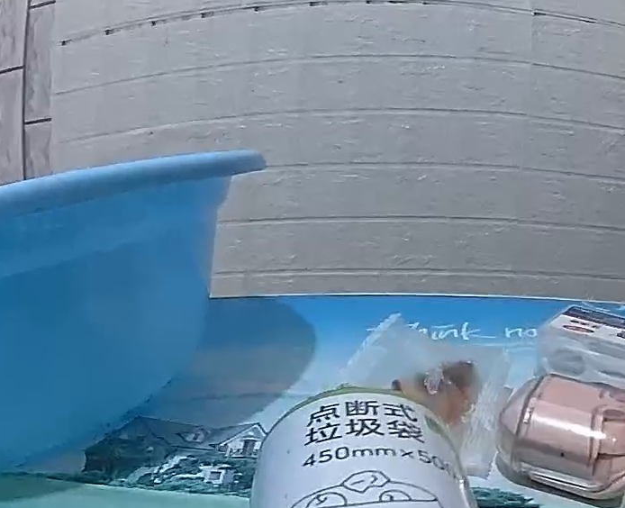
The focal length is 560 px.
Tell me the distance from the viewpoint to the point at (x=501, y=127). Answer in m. 0.730 m.
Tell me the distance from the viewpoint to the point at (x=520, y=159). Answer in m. 0.736 m.
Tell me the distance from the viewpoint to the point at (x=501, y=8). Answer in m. 0.691 m.
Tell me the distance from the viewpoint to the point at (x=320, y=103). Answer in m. 0.751 m.
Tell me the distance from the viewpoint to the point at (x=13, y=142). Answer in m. 0.808 m.
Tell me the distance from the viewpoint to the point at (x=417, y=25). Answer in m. 0.713 m.
